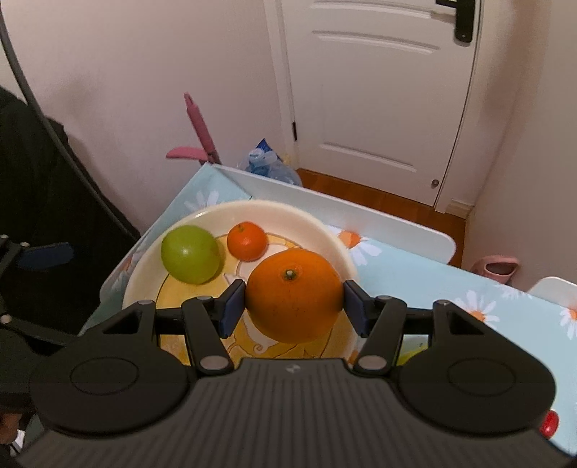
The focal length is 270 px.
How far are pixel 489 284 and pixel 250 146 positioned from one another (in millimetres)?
1082

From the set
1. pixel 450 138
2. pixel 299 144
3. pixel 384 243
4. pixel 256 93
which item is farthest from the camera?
pixel 299 144

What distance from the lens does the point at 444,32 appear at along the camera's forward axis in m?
0.628

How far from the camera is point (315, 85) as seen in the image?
3.482 ft

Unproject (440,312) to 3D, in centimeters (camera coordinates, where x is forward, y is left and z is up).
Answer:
(7.7, -5.0, -3.1)

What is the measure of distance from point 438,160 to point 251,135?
2.701ft

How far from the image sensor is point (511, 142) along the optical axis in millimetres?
687

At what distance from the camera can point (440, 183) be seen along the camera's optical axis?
1112mm

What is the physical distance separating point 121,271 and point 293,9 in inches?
42.90

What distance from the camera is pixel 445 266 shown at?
0.727 feet

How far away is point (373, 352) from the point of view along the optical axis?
6.1cm

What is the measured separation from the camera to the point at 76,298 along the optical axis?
0.384 m

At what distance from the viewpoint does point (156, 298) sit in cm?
22.2

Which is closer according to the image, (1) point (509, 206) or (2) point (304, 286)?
(2) point (304, 286)

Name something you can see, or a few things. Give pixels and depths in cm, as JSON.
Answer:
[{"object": "light blue daisy cloth", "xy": [451, 284], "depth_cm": 21.0}, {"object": "cream plate", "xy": [144, 266], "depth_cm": 22.0}, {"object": "green apple", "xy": [190, 253], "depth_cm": 20.8}]

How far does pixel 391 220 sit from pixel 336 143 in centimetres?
110.2

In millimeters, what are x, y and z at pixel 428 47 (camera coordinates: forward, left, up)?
(704, -479, 614)

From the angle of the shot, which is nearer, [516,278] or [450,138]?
[516,278]
